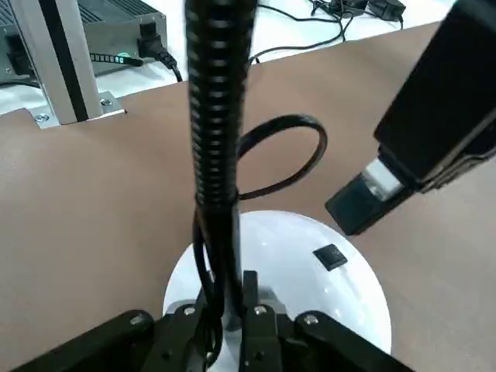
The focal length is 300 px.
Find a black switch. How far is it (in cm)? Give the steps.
Pixel: (331, 256)
Endpoints: (323, 247), (338, 266)
Size in the image = √((338 - 323)² + (266 - 247)²) = 24 px
Real size ≈ 1.6 cm
Depth = focal length × real size / size in the image = 300 × 1.6 / 24 = 20.0 cm
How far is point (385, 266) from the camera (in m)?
0.233
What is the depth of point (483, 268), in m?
0.246
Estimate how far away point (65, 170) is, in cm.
24.3
